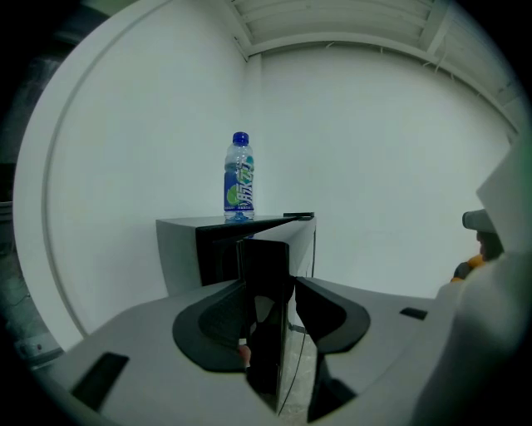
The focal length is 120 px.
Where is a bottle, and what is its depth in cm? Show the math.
Position in the image: (238, 166)
Opposite edges: (224, 176), (253, 176)
Apparent span = 253 - 224 = 29 px
Actual span ≈ 6.3 cm
Distance = focal length · actual span / apparent span = 120 · 6.3 / 29 = 26.1 cm
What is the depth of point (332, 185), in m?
0.729
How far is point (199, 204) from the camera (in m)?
0.541
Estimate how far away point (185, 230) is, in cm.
15.3
